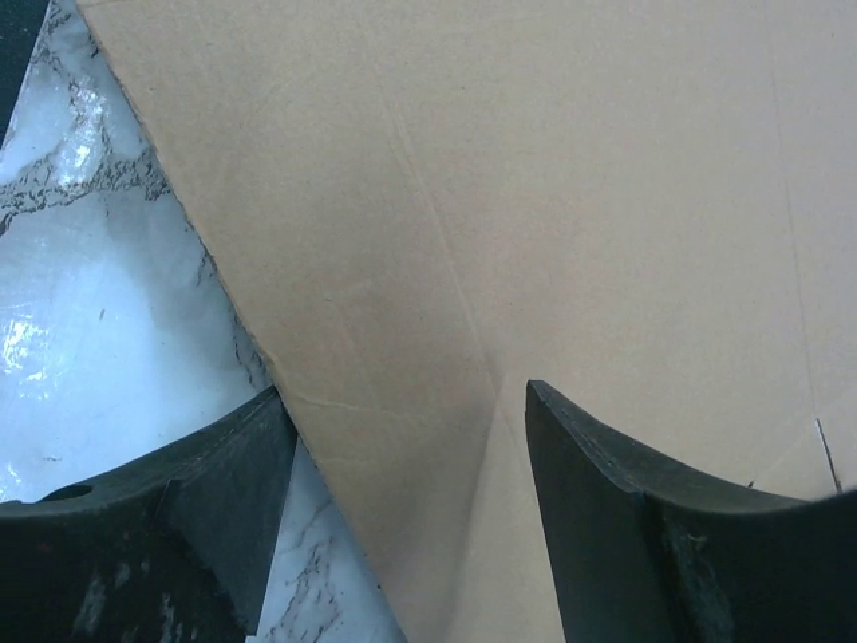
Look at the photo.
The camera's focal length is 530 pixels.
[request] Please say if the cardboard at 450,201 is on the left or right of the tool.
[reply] right
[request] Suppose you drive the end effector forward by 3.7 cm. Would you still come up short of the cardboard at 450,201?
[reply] yes
